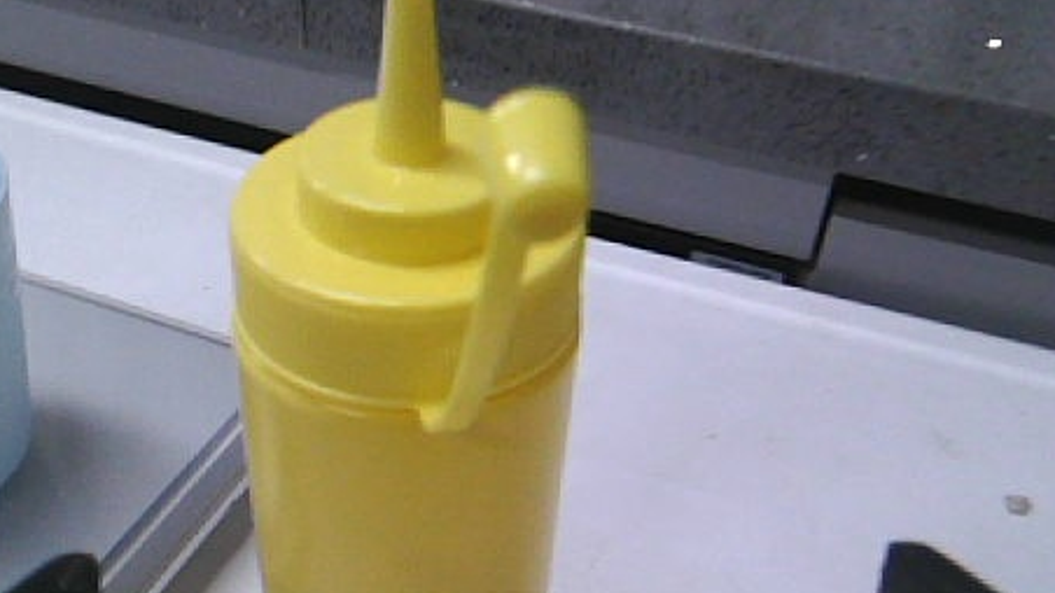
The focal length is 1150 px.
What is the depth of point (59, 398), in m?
0.34
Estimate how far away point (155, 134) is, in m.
0.53
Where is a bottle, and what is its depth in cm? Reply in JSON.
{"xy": [407, 232], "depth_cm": 17.5}
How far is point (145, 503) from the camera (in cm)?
31.0
